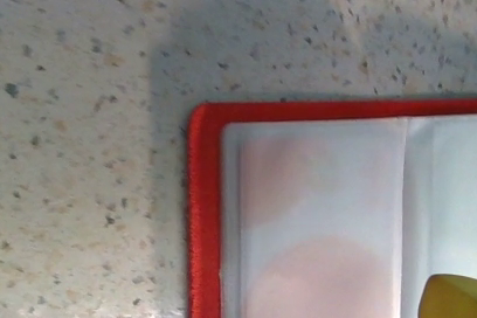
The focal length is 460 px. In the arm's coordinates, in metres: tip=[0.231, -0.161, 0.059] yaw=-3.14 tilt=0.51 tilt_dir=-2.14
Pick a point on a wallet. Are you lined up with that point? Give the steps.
Wallet: at (329, 206)
Going straight down, the gripper lands at: (147, 233)
Error right in the picture ≈ 0.057 m
Error up in the picture ≈ 0.007 m
Picture right, in the arm's axes = (cos(yaw), sin(yaw)) = (cos(-3.14), sin(-3.14)) = (-1.000, -0.002)
Picture up, in the arm's axes = (-sin(yaw), cos(yaw)) = (0.002, -1.000)
Move = error right · picture right + error up · picture up = 0.057 · (-1.000, -0.002) + 0.007 · (0.002, -1.000) = (-0.057, -0.007) m
New position = tip + move = (0.231, -0.161) + (-0.057, -0.007) = (0.174, -0.168) m
Length of the move = √((-0.057)² + (-0.007)²) = 0.057 m
Lined up (within 0.02 m)? 0.057 ≥ 0.02, so no
